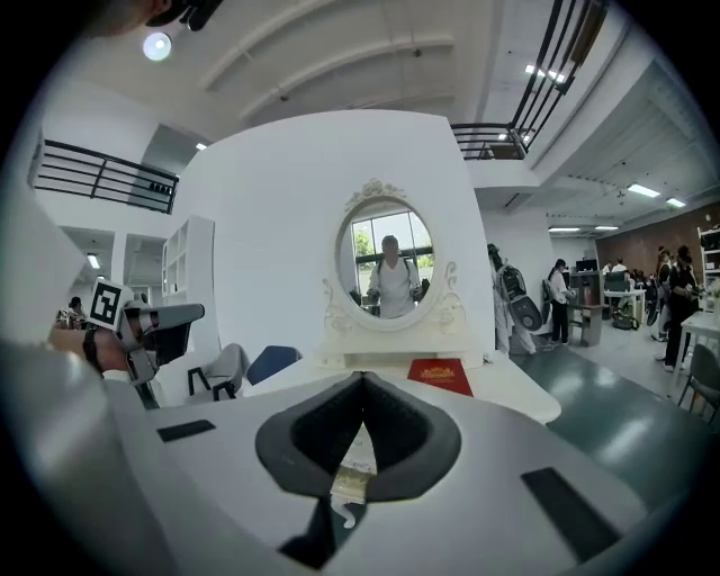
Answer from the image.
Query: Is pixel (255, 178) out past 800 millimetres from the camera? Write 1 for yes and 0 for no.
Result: 1
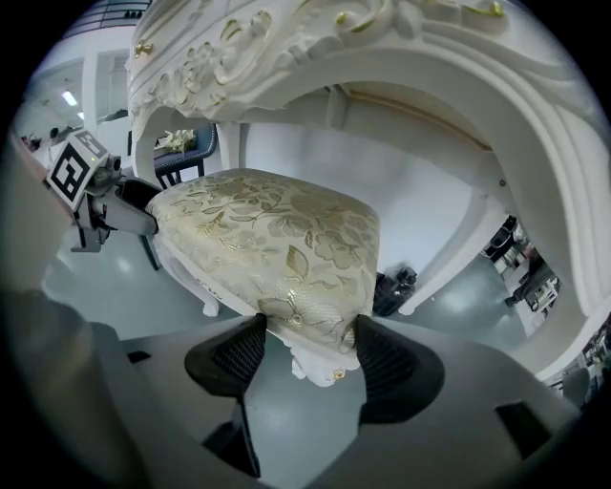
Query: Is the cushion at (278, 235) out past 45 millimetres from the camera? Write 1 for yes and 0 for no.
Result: 1
